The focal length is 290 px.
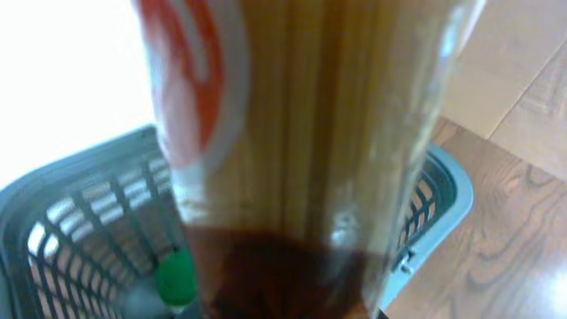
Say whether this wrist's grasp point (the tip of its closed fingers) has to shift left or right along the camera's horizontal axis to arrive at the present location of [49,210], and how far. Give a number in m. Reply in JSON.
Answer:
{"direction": "left", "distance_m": 0.228}

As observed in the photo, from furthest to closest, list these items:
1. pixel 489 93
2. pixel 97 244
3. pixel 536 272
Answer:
1. pixel 489 93
2. pixel 536 272
3. pixel 97 244

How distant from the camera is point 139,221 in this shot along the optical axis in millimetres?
371

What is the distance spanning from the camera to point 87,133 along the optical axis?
1.423 feet

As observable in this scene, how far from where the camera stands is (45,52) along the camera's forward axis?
34.5cm

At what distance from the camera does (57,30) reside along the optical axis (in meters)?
0.344

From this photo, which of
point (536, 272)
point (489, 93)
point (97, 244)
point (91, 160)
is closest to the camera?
point (91, 160)

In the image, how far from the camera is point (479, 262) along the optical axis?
1.839 feet

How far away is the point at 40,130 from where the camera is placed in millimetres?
383

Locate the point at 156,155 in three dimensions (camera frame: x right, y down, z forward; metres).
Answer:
(-0.152, -0.005, 0.339)

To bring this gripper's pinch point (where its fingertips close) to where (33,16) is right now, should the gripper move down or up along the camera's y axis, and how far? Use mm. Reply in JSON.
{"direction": "up", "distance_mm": 198}

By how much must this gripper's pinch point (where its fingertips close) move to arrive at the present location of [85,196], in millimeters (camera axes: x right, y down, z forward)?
(-210, 5, 206)

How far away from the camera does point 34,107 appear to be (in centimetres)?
36.4

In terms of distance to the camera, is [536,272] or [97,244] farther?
[536,272]

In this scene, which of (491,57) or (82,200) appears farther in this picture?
(491,57)

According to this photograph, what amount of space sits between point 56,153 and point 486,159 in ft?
3.124

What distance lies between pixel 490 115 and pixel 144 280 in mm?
922

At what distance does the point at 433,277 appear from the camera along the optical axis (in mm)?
532

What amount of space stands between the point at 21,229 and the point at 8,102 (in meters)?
0.189

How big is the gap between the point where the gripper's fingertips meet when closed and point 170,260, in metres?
0.408

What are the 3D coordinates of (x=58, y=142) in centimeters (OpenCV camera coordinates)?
(-32.6, -2.5, 40.8)

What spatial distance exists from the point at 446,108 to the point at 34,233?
0.980m

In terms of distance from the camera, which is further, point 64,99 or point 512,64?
point 512,64

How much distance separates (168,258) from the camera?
444 millimetres

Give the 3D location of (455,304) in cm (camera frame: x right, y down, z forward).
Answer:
(29.9, 25.3, 50.0)

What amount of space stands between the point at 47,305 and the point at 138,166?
0.150 metres

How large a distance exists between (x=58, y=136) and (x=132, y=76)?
0.132 metres
